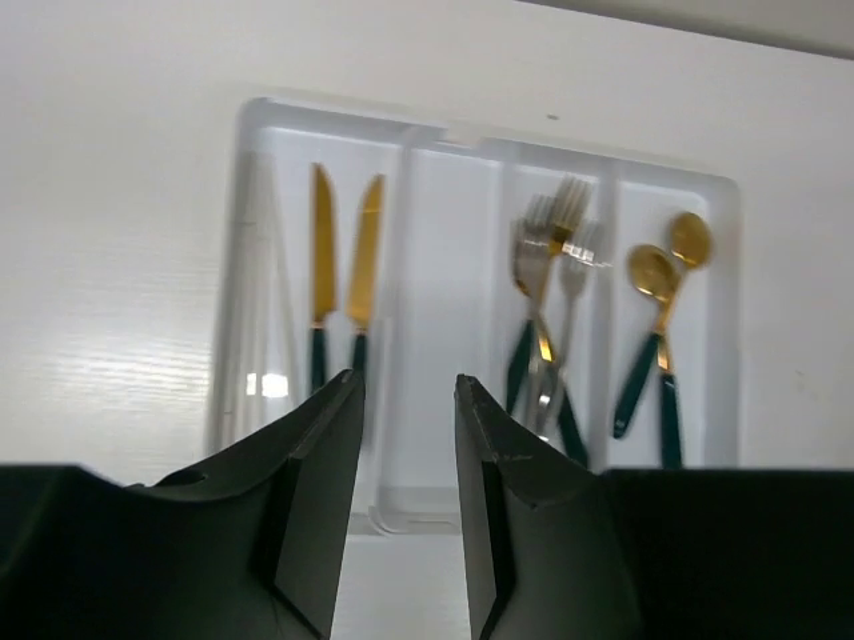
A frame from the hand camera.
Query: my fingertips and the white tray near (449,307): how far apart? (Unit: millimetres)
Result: ~228 mm
